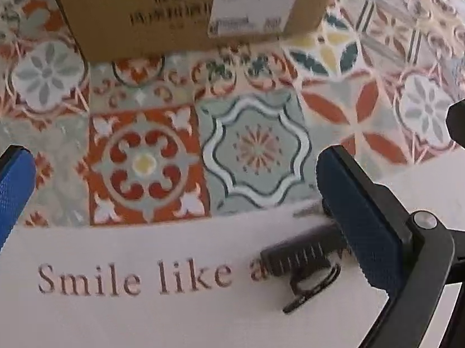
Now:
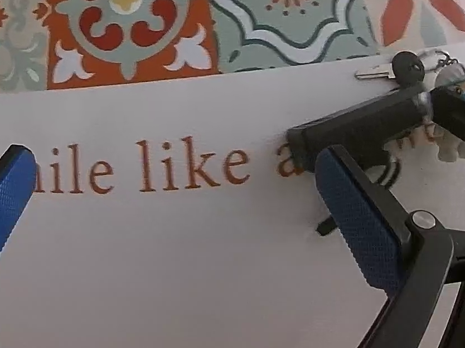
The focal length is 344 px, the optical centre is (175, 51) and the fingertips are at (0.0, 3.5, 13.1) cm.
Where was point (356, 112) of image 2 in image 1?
[305, 235]
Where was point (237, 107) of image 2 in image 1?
[223, 238]
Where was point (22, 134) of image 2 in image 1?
[71, 255]
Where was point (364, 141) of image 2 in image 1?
[311, 253]
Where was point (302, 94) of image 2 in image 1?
[267, 227]
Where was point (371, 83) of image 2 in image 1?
[315, 217]
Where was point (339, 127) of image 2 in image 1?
[293, 245]
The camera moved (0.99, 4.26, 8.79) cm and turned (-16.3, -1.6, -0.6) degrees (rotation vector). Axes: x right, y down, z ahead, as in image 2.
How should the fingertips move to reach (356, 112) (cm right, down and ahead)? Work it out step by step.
Same point in image 1: (305, 235)
Lens distortion: too large to triangulate
Estimated depth: about 13.8 cm
Right of the camera: about 8.2 cm
Down from the camera: about 2.7 cm
From the fingertips = (right, down, depth) - fingertips = (8.2, 2.7, 13.8) - (0.0, 3.5, 13.1) = (8.2, -0.8, 0.7) cm
Between the fingers? no
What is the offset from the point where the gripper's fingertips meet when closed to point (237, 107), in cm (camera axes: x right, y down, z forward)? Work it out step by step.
Same point in image 1: (223, 238)
Lens distortion: too large to triangulate
Estimated depth: about 16.7 cm
Right of the camera = (x - centre x) * depth / focal length = (237 - 175) * 16.7 / 344 = 3.0 cm
Down from the camera = (y - centre y) * depth / focal length = (107 - 51) * 16.7 / 344 = 2.7 cm
From the fingertips = (right, down, depth) - fingertips = (3.0, 2.7, 16.7) - (0.0, 3.5, 13.1) = (3.0, -0.8, 3.6) cm
Between the fingers? no
